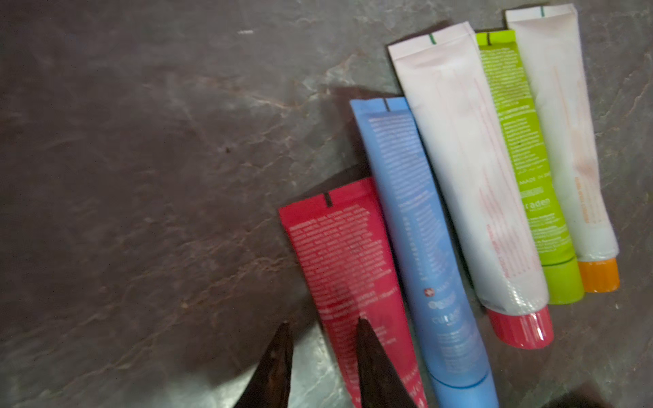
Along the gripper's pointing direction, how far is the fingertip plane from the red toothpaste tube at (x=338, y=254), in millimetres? About 15 mm.
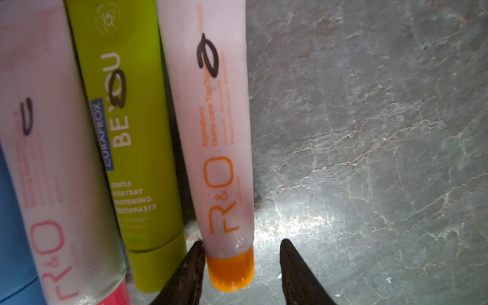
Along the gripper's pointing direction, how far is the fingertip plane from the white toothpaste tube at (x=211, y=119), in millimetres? About 14 mm.
